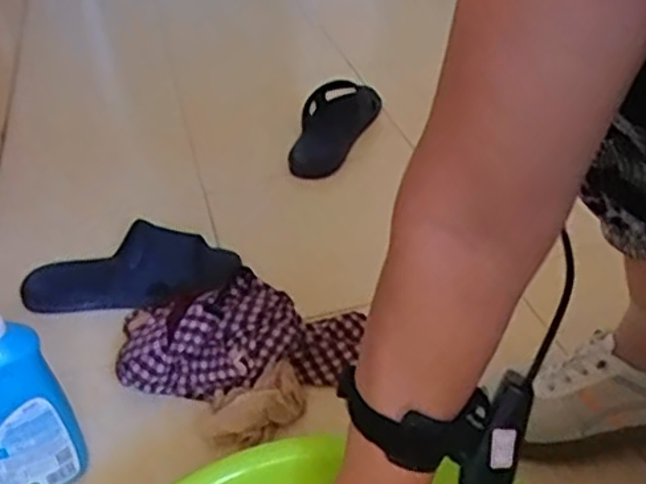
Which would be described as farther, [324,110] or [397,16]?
[397,16]

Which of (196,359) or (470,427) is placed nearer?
(470,427)

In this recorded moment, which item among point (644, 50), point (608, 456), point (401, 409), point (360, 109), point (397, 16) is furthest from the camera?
point (397, 16)

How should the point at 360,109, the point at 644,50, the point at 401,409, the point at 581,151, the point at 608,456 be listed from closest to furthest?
the point at 644,50
the point at 581,151
the point at 401,409
the point at 608,456
the point at 360,109

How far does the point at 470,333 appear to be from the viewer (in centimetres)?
40.7

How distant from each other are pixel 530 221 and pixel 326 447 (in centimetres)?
25.9

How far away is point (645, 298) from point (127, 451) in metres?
0.463

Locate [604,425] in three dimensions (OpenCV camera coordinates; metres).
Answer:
(0.227, 0.148, 0.639)

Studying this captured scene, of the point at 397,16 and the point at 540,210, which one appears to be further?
the point at 397,16

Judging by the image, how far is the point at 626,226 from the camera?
1.768 ft

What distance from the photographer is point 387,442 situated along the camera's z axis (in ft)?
1.427

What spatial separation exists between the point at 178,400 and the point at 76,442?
0.111 meters

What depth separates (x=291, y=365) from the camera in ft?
2.441

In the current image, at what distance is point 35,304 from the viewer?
2.855ft

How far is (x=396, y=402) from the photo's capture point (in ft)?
1.404

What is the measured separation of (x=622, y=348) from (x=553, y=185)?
0.315 m

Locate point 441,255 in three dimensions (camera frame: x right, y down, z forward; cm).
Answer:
(5.8, 0.7, 38.5)

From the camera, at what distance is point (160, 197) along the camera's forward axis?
2.205 metres

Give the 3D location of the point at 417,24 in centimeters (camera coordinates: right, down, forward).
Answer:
(28.3, -65.3, 235.3)

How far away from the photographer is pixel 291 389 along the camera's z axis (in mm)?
716

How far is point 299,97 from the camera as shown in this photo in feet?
8.187

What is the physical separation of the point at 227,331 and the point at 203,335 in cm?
2.3

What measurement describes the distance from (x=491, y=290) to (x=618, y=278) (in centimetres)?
28.0
